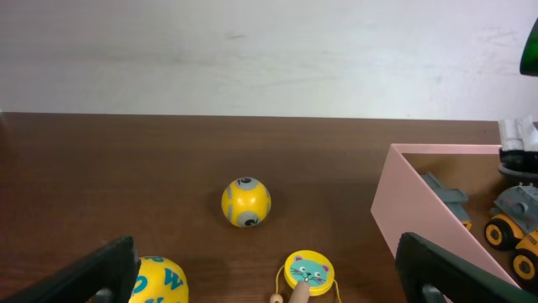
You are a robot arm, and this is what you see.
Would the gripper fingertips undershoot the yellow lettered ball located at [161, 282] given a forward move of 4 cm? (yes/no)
Yes.

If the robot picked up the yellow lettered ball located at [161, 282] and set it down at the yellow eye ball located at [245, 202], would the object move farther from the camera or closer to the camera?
Farther.

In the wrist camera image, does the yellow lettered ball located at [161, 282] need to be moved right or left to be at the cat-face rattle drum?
Right.

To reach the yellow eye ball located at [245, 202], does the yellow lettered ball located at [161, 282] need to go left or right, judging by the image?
Right.

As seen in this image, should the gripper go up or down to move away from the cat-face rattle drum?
Up.

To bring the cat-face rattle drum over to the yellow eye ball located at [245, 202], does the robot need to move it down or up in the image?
Up.

